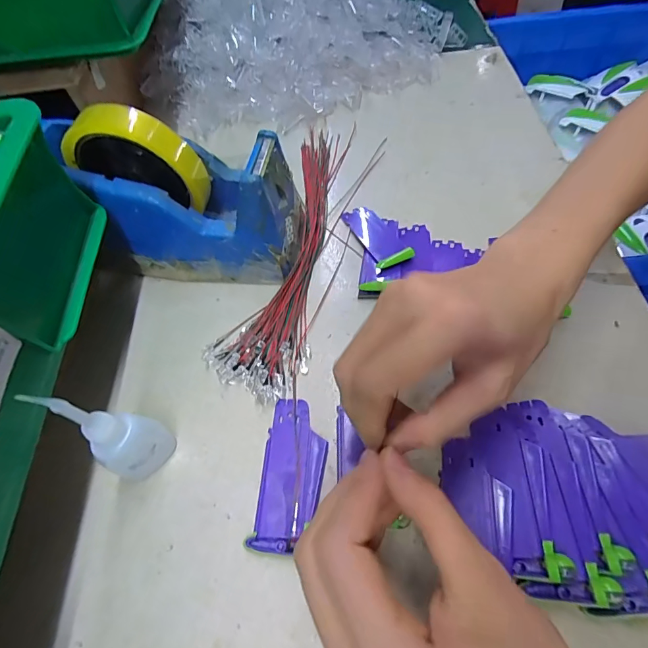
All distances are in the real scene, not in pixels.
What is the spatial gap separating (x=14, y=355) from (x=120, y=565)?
131 mm

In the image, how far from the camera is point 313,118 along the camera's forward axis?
0.413 m

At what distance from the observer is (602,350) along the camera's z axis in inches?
10.60

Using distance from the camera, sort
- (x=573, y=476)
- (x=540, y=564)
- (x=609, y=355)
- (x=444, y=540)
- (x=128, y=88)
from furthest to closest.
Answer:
1. (x=128, y=88)
2. (x=609, y=355)
3. (x=573, y=476)
4. (x=540, y=564)
5. (x=444, y=540)

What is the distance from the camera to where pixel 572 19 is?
571 mm

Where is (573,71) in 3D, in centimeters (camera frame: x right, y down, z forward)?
(40.2, -40.8, 63.2)

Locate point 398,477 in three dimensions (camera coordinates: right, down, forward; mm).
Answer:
(31, 64, 163)

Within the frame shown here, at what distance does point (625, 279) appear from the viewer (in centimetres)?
29.3

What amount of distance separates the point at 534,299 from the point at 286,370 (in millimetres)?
161

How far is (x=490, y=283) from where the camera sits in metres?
0.178

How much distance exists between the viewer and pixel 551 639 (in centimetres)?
13.9

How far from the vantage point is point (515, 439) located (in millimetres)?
231

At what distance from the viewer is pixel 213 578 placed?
0.217 meters

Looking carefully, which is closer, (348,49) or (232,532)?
(232,532)

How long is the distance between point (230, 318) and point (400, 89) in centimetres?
33.1

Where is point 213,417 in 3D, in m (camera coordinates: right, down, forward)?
(-0.075, 0.064, 0.265)

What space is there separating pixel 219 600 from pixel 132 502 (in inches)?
3.09

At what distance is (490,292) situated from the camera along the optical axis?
0.170 metres

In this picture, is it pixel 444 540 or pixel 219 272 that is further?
pixel 219 272

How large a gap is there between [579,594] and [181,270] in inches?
12.66

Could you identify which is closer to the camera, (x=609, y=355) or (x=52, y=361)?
(x=52, y=361)

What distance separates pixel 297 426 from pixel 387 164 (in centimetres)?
26.0

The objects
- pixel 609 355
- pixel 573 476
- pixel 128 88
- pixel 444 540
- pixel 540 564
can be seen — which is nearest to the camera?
pixel 444 540
